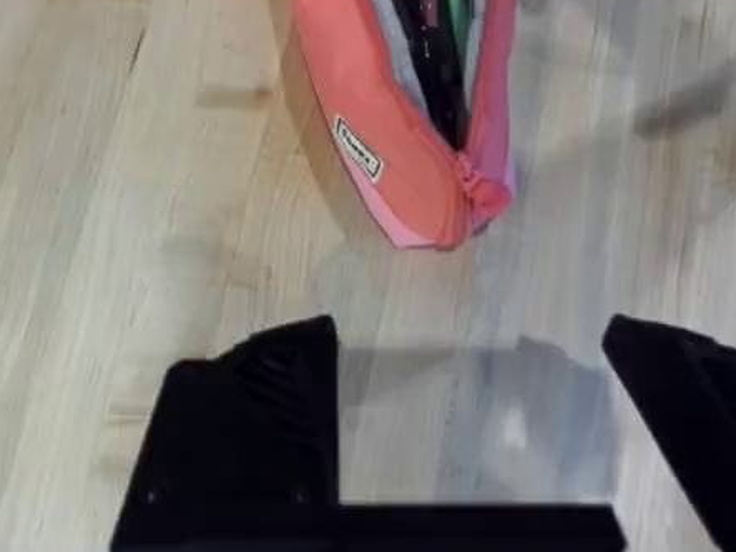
| the point at (608, 547) camera distance (inches) | 4 |
| the point at (140, 424) observed depth (inches) | 13 |
| the point at (349, 487) z-depth (inches) | 13 |
| depth of the point at (527, 221) (inches) | 14 |
